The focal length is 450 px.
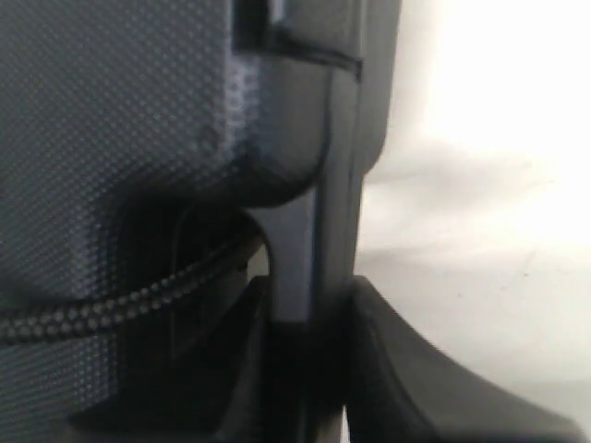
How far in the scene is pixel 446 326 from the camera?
0.15 m

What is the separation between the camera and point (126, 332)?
0.09 metres

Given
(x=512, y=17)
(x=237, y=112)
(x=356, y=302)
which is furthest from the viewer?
(x=512, y=17)

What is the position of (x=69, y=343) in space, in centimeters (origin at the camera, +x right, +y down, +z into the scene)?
(-4.3, 2.7, 8.8)

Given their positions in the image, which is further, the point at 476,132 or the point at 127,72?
the point at 476,132

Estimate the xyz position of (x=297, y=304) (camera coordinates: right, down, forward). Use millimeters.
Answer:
(1, 20, 91)

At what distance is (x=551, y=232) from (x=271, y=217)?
0.09 meters

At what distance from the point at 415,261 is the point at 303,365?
0.240 ft

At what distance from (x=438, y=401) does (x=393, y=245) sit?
0.315 feet

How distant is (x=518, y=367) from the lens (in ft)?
0.47

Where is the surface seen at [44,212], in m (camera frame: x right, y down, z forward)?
(-0.045, 0.002, 0.083)

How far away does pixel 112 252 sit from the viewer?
0.08 metres

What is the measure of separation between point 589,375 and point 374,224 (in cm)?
7.8

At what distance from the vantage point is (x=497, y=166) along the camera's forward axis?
0.14 metres

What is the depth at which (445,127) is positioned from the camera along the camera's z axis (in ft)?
0.47

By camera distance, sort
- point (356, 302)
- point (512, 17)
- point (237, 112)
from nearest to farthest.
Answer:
point (237, 112) → point (356, 302) → point (512, 17)

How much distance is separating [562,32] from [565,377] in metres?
0.10

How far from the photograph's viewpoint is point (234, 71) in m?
0.07

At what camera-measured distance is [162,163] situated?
0.08m

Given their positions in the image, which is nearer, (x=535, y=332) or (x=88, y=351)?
(x=88, y=351)

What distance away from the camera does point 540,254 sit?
138 mm
